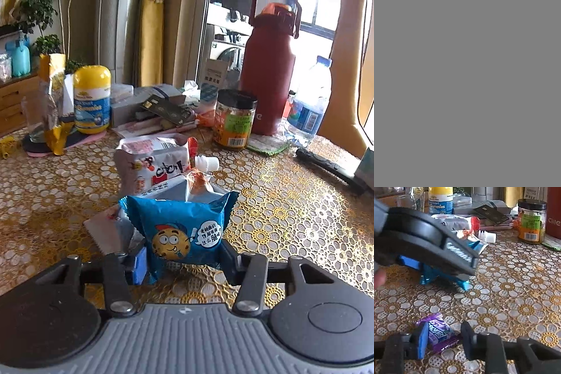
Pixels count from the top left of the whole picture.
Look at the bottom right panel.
Query: The point at (519, 222) — depth in millimeters? Roughly is fine.
Result: Approx. 346 millimetres.
Query: Assess if the purple candy @ (440, 333) is at a larger distance from the camera than the point at (522, 190). (Y/N)
Result: N.
Query: So how far away from us is the point at (522, 279) in this picture in millimeters? Roughly is fine.
Result: Approx. 244 millimetres.
Query: I'm trying to figure out how much farther back the point at (429, 211) is than the point at (492, 272). Any idea in millimeters? Roughly is fine.
Result: Approx. 168 millimetres.
